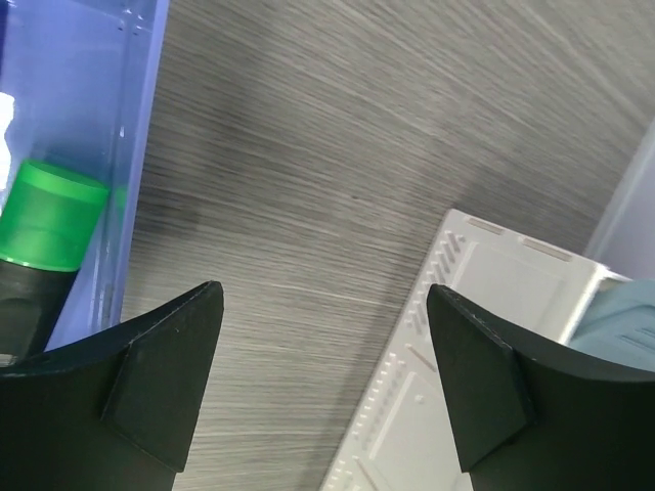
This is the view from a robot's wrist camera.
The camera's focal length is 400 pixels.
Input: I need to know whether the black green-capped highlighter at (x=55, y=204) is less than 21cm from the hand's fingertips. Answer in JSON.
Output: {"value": true}
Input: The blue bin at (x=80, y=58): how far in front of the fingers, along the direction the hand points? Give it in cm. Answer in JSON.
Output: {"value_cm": 5.2}
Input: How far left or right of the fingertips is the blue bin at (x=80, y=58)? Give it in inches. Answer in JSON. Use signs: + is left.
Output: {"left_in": 3.2}
